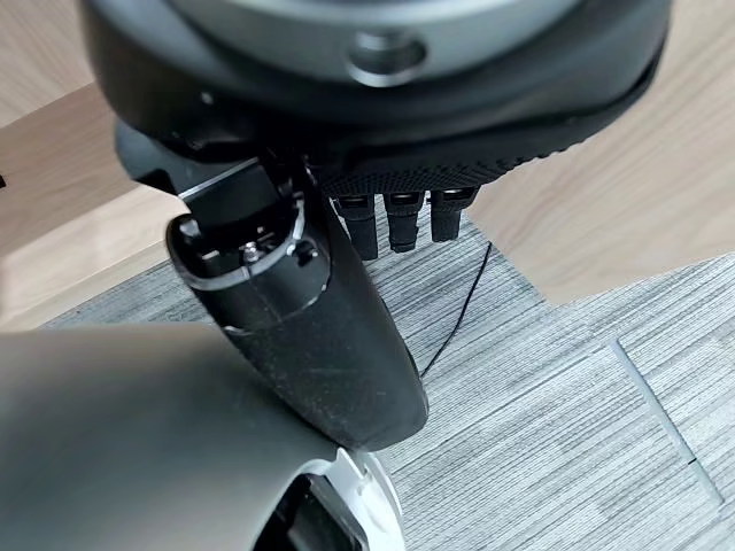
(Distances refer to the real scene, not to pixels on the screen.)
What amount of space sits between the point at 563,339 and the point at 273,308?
2.154 ft

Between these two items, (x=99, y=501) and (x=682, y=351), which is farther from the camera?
(x=682, y=351)

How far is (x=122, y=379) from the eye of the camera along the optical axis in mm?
94

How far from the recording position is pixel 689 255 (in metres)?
0.31

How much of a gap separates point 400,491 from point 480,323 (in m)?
0.30

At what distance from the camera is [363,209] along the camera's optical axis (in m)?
0.13

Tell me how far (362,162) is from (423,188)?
0.03m

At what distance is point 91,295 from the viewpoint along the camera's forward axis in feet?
2.02

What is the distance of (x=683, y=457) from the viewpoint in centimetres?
57.1

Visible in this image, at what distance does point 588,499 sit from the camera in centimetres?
55.9

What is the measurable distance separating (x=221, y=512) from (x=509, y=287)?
0.62 meters

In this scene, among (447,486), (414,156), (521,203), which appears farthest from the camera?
(447,486)

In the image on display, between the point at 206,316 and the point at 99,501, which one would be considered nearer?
the point at 99,501

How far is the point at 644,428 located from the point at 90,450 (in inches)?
29.50

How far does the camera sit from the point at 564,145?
0.07m

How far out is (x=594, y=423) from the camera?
58.1 cm

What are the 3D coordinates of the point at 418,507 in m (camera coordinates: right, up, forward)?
(0.083, -0.350, 0.558)

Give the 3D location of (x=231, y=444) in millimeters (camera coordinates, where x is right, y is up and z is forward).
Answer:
(-28, -33, 73)

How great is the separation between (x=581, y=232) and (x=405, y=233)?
0.34 m

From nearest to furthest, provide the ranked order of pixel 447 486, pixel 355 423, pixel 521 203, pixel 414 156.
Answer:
pixel 414 156, pixel 355 423, pixel 521 203, pixel 447 486

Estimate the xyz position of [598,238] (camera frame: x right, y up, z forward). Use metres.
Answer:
(0.258, 0.054, 0.390)

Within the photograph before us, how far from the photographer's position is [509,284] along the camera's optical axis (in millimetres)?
620

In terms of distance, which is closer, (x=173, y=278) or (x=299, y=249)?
(x=299, y=249)
